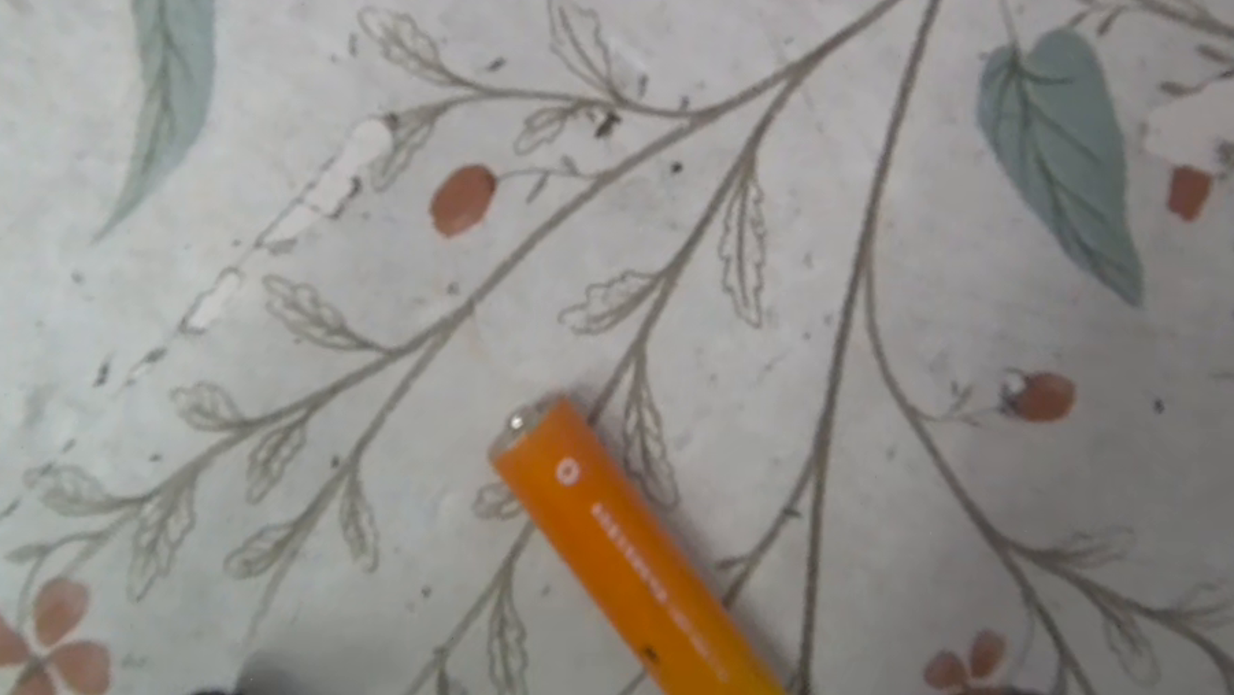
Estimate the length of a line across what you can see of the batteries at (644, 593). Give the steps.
Actual size ≈ 1.0 cm
Opposite edges: (609, 620), (690, 560)
Size in pixels = √((690 - 609)² + (620 - 560)²) = 101 px
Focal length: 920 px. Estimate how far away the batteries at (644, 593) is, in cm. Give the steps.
Distance = focal length × actual size / size in pixels = 920 × 1.0 / 101 = 9.1 cm
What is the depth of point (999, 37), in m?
0.11
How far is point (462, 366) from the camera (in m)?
0.10
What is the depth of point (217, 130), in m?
0.10
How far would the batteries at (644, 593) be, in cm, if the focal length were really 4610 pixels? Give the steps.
Distance = focal length × actual size / size in pixels = 4610 × 1.0 / 101 = 45.6 cm
